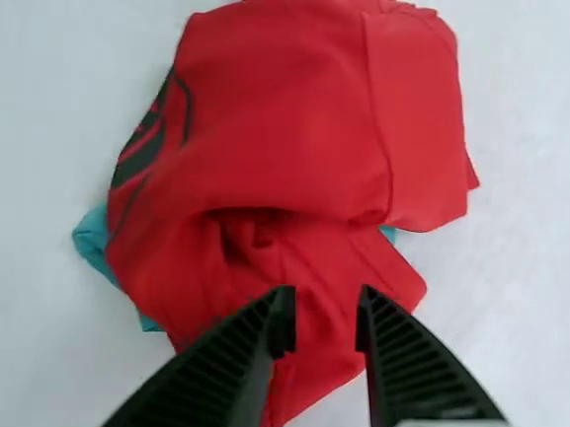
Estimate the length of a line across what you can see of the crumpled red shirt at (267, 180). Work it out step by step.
Physical size ≈ 13.6 cm
Edge pixels: (144, 118), (390, 243)
Size in the image = sqrt((390 - 144)^2 + (243 - 118)^2) = 276 px
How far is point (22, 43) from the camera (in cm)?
30.1
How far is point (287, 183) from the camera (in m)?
0.169
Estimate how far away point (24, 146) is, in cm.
28.9
